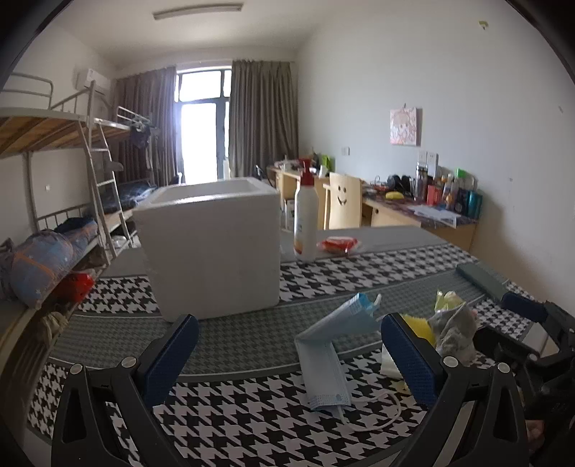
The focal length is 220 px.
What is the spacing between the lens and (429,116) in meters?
1.01

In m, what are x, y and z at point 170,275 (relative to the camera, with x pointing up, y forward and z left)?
(-0.029, 0.222, 0.133)

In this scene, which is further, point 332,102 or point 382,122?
point 332,102

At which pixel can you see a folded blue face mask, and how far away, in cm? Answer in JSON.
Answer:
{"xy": [329, 350], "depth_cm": 22.1}

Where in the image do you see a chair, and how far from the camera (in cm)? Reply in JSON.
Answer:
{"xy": [343, 205], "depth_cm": 122.7}

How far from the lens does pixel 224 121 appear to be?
3088 millimetres

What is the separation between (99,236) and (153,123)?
7.627ft

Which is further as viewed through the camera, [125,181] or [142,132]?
[125,181]

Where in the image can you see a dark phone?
(482, 280)

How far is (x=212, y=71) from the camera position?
2634mm

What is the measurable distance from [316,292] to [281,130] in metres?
3.57

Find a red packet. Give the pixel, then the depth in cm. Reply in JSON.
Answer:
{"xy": [340, 244], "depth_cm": 44.7}

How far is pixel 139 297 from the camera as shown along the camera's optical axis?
0.956ft

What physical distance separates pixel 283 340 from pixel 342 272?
0.611ft

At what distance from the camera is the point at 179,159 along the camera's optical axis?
120.06 inches

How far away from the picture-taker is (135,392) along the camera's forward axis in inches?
1.75

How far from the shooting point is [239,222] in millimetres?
227

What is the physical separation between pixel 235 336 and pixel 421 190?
4.155 feet

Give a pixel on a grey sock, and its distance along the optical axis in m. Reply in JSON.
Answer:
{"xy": [455, 332], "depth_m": 0.161}

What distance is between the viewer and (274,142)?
3.31 metres

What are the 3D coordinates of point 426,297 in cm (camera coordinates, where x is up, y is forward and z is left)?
(-7.8, 30.3, -22.2)

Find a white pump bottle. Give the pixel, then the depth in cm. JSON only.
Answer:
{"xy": [304, 216], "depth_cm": 38.7}

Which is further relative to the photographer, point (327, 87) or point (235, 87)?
point (235, 87)
